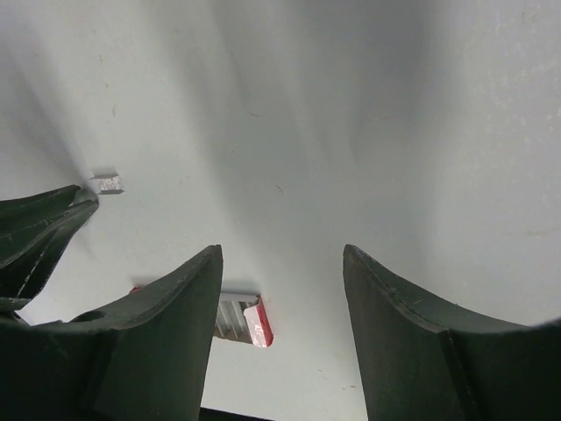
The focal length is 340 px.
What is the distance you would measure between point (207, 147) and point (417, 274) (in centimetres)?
13.7

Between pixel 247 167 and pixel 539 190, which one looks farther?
pixel 247 167

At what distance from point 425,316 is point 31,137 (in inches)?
12.53

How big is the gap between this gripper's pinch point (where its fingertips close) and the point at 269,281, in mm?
85

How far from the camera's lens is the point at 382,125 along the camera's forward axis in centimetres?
15.4

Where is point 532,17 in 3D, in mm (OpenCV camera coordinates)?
(86, -67, 117)

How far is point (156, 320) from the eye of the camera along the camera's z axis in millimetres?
74

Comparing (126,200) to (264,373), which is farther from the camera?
(264,373)

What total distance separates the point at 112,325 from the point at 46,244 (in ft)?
0.714

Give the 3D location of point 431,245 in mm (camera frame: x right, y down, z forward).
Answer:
(73, 16, 169)

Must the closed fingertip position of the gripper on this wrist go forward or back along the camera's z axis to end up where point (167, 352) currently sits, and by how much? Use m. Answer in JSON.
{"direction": "back", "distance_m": 0.069}

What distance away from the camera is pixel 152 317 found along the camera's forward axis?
7.3 centimetres

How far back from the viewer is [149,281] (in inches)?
11.45

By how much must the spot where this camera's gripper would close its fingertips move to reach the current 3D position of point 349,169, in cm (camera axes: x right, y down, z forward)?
(3.3, -3.8, 2.1)

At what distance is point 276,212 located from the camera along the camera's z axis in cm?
20.1

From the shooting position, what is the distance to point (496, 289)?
165 mm

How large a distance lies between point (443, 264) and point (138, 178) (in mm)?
200

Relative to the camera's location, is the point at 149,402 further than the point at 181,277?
No

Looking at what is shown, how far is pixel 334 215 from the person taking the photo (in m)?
0.185

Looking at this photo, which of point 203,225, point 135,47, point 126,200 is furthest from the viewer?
point 126,200

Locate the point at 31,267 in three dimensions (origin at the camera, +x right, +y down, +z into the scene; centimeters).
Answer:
(-17.3, 3.7, 23.3)

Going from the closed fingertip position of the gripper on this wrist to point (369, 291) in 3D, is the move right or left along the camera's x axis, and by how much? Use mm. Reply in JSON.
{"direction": "right", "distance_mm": 26}

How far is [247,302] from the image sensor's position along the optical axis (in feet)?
0.799

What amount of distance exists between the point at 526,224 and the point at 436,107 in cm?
6.4

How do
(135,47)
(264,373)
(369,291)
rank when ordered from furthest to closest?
(264,373), (135,47), (369,291)

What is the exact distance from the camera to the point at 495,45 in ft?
0.408

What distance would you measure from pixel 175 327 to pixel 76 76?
0.688ft
